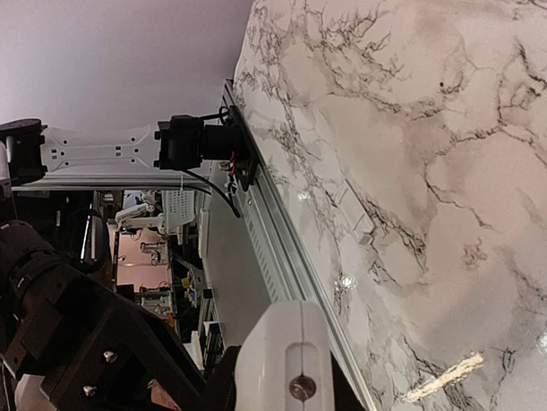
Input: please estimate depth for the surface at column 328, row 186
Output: About 0.282 m.
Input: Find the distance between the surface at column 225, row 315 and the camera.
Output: About 0.675 m.
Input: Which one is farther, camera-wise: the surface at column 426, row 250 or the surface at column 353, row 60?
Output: The surface at column 353, row 60.
